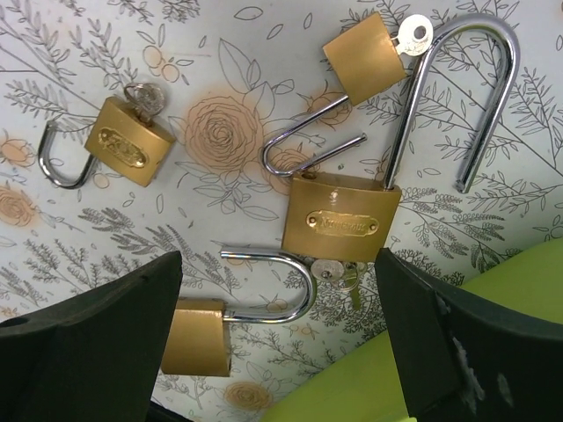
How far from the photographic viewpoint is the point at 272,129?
17.5 cm

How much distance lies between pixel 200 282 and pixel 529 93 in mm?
208

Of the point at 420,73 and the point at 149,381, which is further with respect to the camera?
the point at 420,73

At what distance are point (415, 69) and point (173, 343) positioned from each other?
22.1 cm

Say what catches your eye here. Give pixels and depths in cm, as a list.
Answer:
- small silver key (331, 271): 20.5 cm
- smaller padlock (362, 58): 14.6 cm
- large padlock (344, 224): 18.0 cm

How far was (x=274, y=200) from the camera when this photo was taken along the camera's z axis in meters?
0.194

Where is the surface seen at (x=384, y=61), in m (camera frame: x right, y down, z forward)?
(0.044, -0.065, 0.145)

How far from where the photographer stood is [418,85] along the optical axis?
0.515 ft

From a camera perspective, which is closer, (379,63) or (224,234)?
(379,63)

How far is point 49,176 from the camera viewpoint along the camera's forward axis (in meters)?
0.193

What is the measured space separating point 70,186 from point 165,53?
93mm

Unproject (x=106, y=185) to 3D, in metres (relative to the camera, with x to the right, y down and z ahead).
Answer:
(-0.100, -0.017, 0.196)

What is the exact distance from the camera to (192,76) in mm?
164

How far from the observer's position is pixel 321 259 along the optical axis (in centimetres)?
20.2

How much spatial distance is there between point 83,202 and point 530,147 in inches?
9.65

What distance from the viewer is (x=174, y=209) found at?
201 millimetres

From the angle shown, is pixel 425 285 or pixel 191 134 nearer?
pixel 425 285

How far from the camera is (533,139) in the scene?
0.555ft
